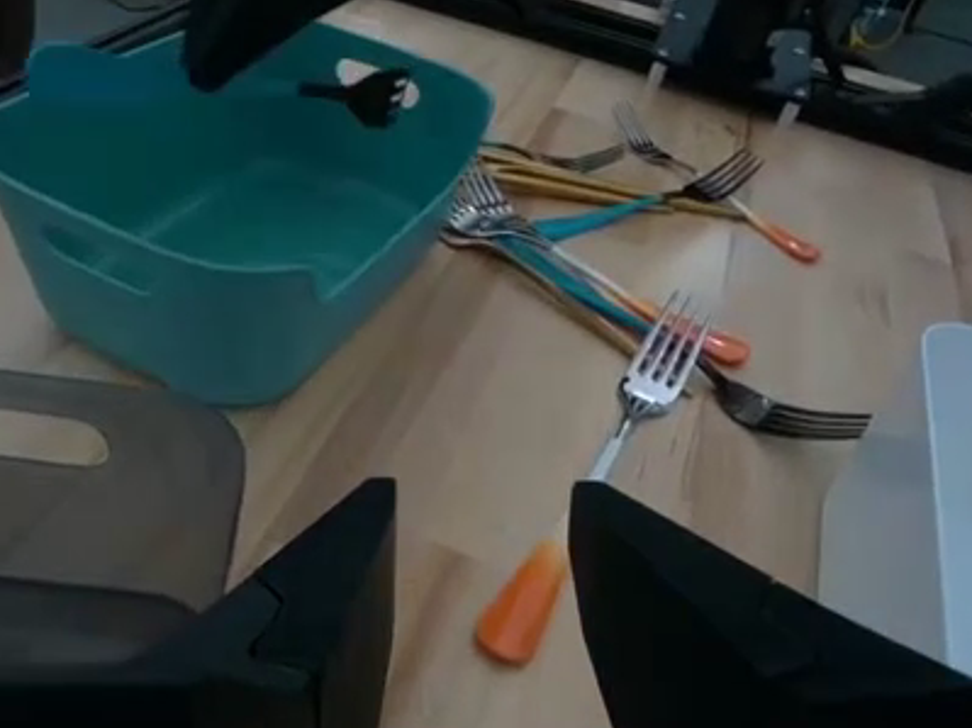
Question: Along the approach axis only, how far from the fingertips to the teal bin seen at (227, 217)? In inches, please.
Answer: I'd say 12.1 inches.

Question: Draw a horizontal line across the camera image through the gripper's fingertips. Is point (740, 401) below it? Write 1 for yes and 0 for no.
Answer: 0.

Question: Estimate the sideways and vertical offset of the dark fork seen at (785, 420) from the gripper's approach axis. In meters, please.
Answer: You'd move 0.149 meters right and 0.077 meters down.

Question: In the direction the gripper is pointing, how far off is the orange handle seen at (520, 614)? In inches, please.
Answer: The orange handle seen at (520, 614): 4.9 inches.

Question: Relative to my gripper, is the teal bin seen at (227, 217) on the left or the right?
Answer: The answer is left.

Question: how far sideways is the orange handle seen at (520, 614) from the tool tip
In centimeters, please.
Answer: My estimate is 2.1 centimeters right.

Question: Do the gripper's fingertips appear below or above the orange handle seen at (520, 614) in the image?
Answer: In the image, the gripper's fingertips are above the orange handle seen at (520, 614).

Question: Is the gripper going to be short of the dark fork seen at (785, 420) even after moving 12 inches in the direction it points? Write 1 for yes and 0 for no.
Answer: 0

